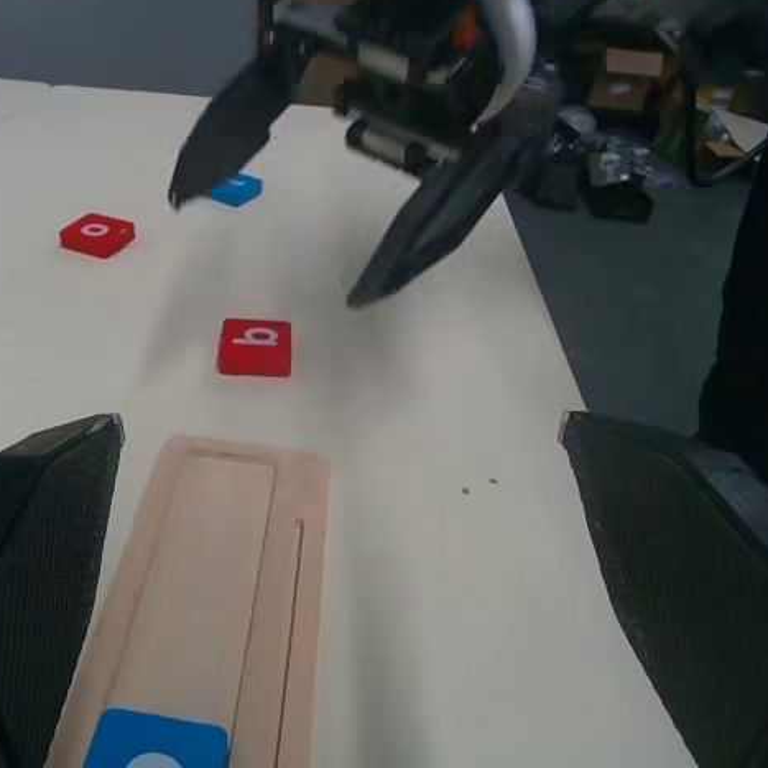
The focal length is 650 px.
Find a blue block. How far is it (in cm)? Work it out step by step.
Position in the image: (132, 739)
Opposite edges: (92, 738), (227, 738)
Size in pixels = 227 − 92 = 135 px
Real size ≈ 3.0 cm
Distance from the camera = focal length × real size ÷ size in pixels = 650 × 3.0 ÷ 135 = 14.4 cm
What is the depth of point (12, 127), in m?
0.503
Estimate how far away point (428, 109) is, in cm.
21.8
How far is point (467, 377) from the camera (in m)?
0.281
